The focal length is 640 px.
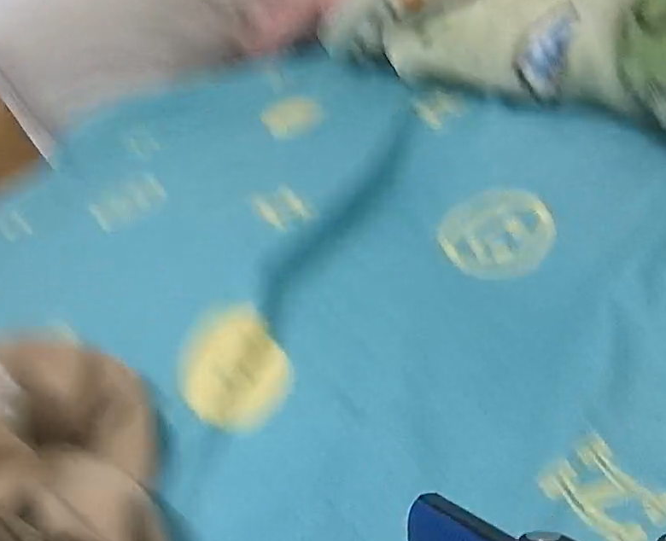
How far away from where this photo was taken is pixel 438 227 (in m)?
0.41

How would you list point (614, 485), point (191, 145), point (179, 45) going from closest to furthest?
point (614, 485) → point (191, 145) → point (179, 45)

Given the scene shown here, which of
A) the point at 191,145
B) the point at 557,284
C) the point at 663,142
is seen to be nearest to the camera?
the point at 557,284

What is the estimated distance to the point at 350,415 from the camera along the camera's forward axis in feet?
0.91

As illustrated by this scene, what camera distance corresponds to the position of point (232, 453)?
26.9 centimetres

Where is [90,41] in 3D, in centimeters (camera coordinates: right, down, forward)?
(-34.6, -35.6, 86.5)

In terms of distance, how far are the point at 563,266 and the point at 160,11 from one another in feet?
2.52

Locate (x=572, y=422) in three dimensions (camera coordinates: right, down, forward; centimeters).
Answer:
(10.1, 5.9, 24.4)

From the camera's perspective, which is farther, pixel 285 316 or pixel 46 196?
pixel 46 196

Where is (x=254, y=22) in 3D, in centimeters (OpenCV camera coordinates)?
(-10.3, -37.5, 90.3)

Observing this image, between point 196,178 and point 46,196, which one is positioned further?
point 46,196

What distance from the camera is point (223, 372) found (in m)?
0.31

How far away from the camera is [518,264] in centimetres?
35.5

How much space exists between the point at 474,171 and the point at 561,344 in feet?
0.63

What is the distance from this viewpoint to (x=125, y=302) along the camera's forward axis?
428mm

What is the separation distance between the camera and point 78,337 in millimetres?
409

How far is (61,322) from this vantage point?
0.44m

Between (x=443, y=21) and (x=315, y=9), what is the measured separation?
0.941 feet

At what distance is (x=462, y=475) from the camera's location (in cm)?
23.3

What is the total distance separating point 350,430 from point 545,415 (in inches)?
3.34

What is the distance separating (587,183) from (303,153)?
25.9 cm

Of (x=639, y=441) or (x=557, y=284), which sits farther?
(x=557, y=284)

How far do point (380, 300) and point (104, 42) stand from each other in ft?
2.36
